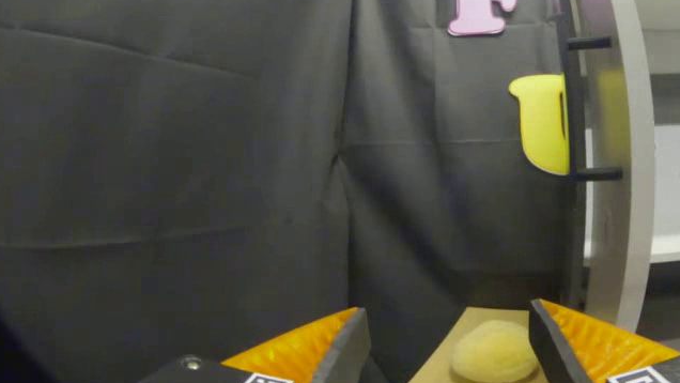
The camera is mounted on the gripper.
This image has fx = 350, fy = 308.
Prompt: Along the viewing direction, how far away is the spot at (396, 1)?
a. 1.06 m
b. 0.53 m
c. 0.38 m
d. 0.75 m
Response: a. 1.06 m

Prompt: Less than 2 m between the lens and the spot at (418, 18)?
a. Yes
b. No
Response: a. Yes

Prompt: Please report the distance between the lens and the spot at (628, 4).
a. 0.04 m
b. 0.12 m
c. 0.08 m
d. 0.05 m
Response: b. 0.12 m

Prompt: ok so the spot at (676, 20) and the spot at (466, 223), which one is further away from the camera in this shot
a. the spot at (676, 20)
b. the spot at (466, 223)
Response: b. the spot at (466, 223)

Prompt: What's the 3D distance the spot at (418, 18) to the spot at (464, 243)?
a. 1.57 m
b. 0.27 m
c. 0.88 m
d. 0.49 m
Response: c. 0.88 m

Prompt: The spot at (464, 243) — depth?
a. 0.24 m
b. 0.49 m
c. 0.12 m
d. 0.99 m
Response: d. 0.99 m

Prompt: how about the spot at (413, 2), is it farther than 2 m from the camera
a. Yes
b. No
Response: b. No

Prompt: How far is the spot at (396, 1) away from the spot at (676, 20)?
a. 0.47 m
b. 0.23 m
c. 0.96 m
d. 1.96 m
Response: c. 0.96 m

